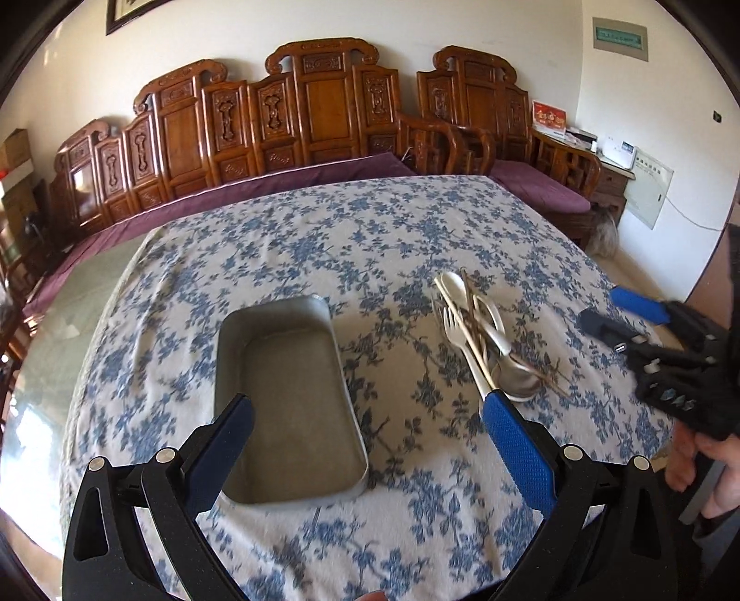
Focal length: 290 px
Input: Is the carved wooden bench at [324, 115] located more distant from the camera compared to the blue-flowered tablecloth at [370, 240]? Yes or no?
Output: Yes.
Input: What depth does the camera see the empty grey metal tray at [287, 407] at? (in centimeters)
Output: 27.0
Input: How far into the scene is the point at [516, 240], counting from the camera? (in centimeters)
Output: 48.7
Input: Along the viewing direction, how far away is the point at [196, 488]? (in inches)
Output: 2.4
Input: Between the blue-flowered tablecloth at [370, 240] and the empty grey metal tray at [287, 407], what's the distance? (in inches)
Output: 12.4
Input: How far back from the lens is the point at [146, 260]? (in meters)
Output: 0.477
